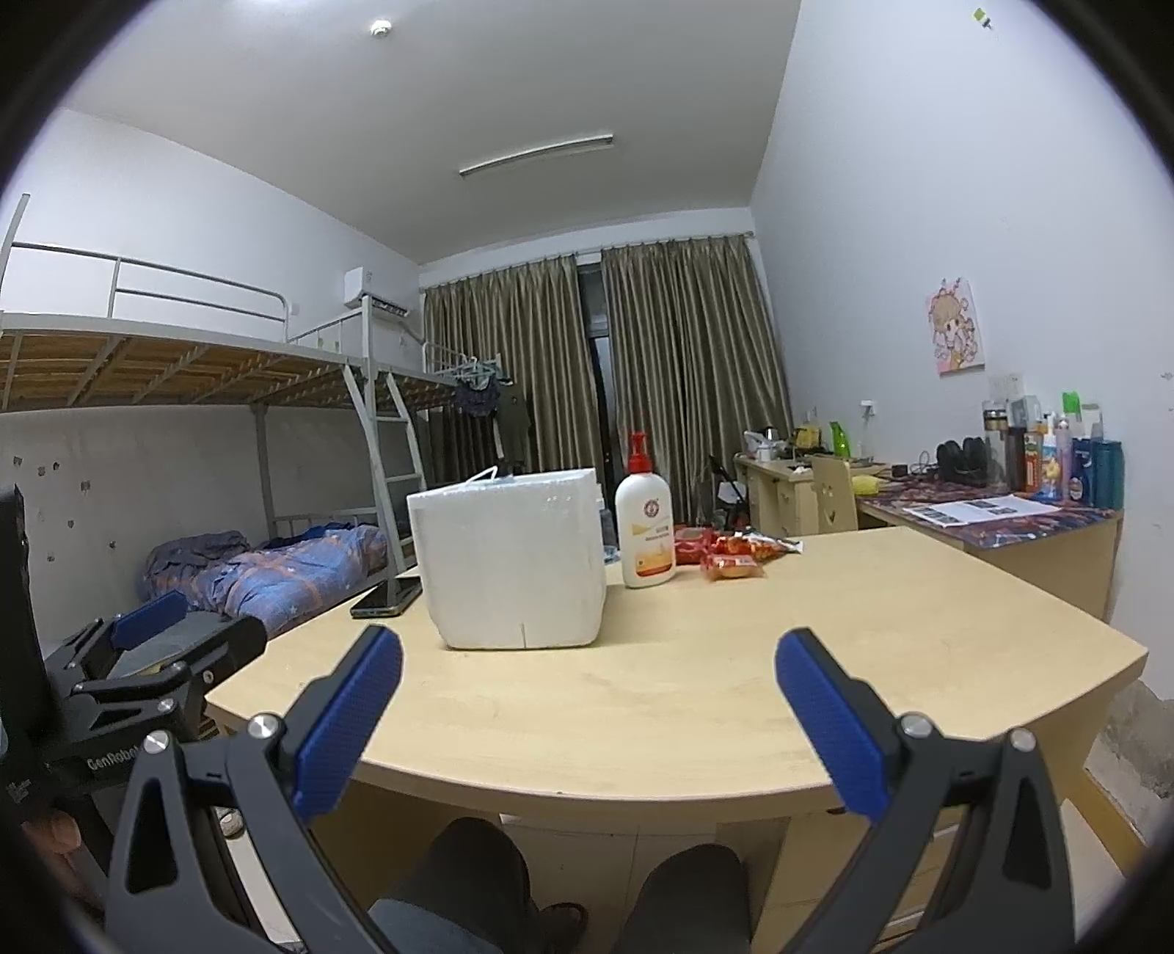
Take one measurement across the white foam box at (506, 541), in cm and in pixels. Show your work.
Physical size ≈ 15.8 cm
Edge pixels: (503, 477), (513, 649)
Size in pixels = √((513 - 503)² + (649 - 477)²) = 172 px
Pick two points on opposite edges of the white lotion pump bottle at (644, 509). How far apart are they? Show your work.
Physical size ≈ 7.1 cm
Edge pixels: (615, 513), (672, 506)
Size in pixels = √((672 - 615)² + (513 - 506)²) = 57 px
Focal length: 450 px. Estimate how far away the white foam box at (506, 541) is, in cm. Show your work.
Distance = focal length · physical size / size in pixels = 450 · 15.8 / 172 = 41.3 cm
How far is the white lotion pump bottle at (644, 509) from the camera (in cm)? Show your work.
Distance = focal length · physical size / size in pixels = 450 · 7.1 / 57 = 56.1 cm
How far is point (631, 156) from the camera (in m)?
2.526
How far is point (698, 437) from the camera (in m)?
3.535
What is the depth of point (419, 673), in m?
0.359
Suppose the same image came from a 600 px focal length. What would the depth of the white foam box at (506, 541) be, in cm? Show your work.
Distance = focal length · physical size / size in pixels = 600 · 15.8 / 172 = 55.1 cm
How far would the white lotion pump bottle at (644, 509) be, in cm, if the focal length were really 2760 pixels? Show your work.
Distance = focal length · physical size / size in pixels = 2760 · 7.1 / 57 = 343.8 cm
